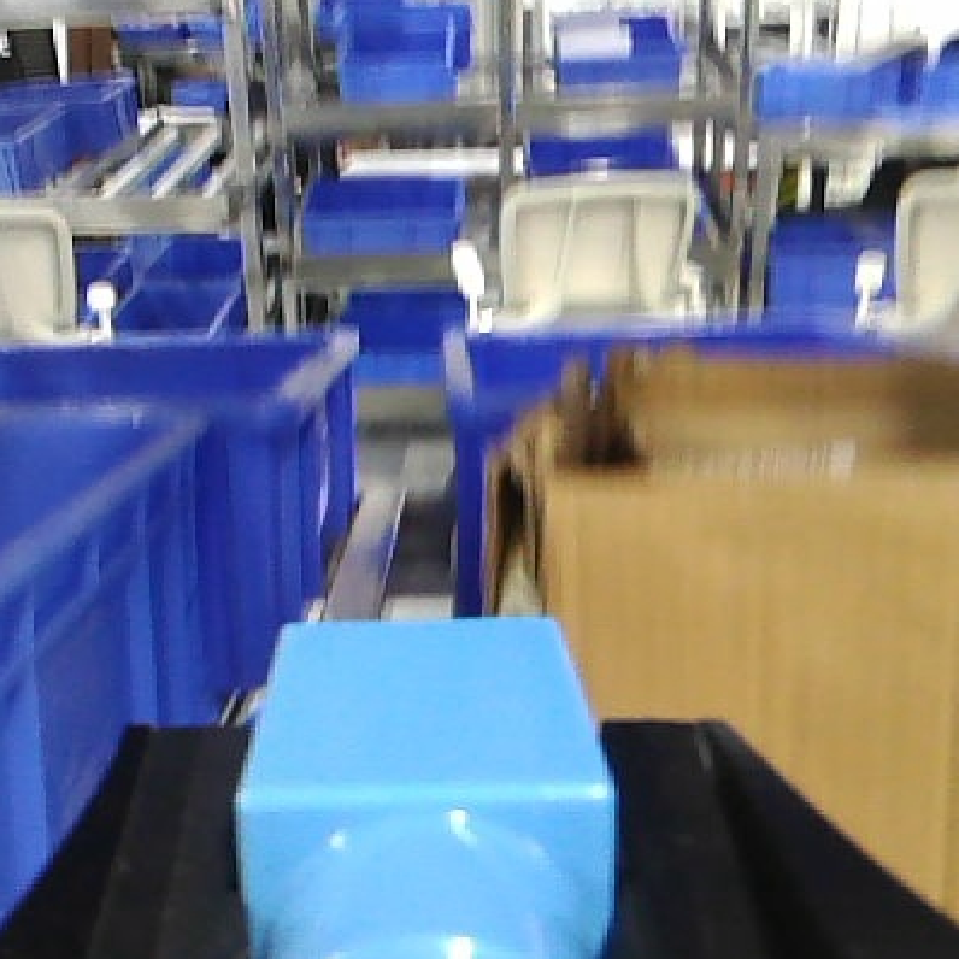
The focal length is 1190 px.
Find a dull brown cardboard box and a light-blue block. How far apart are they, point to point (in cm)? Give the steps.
Dull brown cardboard box: at (914, 572), depth ≈ 30.5 cm
Light-blue block: at (427, 803), depth ≈ 9.0 cm
Gap across the image ≈ 12.4 cm
Depth gap = 30.5 - 9.0 = 21.5 cm
Distance = √(gap across the image² + depth gap²) = √(12.4² + 21.5²) = 24.8 cm
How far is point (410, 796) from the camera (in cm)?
9.0
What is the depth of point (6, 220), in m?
2.129
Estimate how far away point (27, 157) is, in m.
2.723
